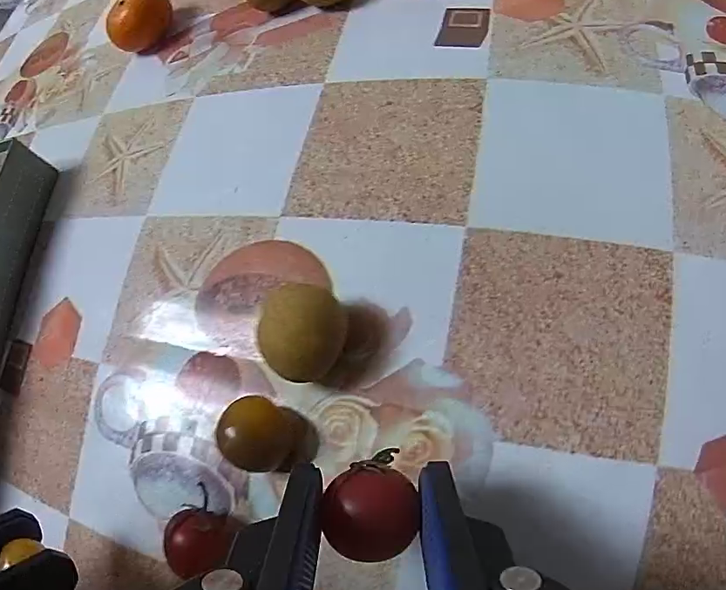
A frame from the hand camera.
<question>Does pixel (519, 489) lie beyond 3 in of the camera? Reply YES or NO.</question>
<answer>YES</answer>
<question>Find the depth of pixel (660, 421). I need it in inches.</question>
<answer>5.0 in</answer>
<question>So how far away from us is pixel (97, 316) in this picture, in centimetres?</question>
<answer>20.2 cm</answer>
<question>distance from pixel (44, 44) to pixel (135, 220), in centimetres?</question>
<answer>24.3 cm</answer>
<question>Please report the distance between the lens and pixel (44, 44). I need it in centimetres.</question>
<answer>32.2 cm</answer>
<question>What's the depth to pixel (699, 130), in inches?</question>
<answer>6.0 in</answer>
